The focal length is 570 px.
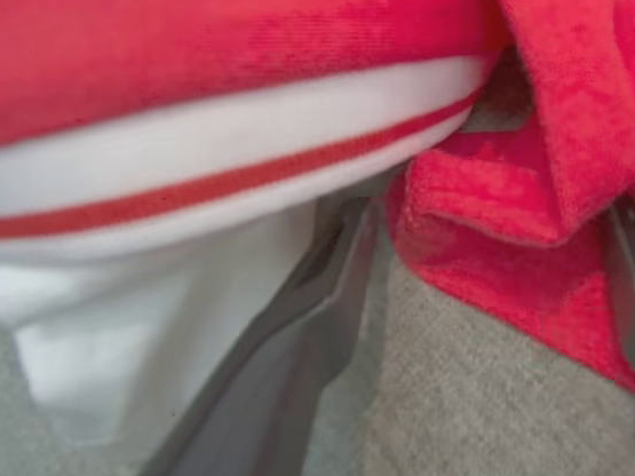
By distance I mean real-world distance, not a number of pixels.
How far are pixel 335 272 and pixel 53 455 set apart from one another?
0.287 ft

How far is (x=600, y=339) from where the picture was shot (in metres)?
0.093

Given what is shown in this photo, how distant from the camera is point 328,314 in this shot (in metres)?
0.084

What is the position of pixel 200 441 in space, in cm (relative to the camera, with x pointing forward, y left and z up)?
(6.9, 1.2, -2.2)

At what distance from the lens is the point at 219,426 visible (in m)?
0.070

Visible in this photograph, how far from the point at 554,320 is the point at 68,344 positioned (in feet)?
0.254

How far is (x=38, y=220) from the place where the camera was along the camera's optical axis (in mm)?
78

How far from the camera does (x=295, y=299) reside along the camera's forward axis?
8.5 cm

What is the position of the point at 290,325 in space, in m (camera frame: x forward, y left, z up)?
(0.080, 0.003, -0.012)

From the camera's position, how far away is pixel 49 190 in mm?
76

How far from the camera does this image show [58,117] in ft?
0.237

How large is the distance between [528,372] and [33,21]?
91 millimetres

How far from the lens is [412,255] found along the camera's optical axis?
4.41 inches

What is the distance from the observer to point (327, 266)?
0.090 m

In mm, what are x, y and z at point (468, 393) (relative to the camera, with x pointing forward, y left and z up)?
(104, -27, -29)
